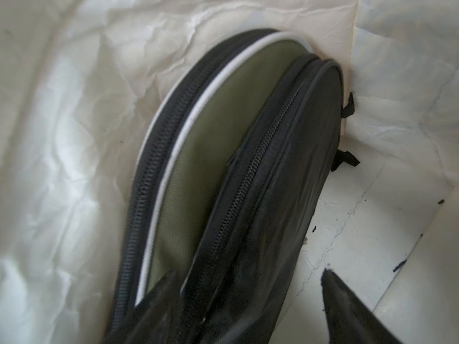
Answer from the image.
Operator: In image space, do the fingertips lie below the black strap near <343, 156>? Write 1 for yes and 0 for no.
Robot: 1
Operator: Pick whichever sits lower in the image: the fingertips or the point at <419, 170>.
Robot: The fingertips
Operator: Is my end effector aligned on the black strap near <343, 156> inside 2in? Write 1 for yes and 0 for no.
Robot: 0
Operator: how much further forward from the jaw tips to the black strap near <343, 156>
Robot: About 169mm
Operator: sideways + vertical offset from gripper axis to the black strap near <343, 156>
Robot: Right by 116mm; down by 21mm
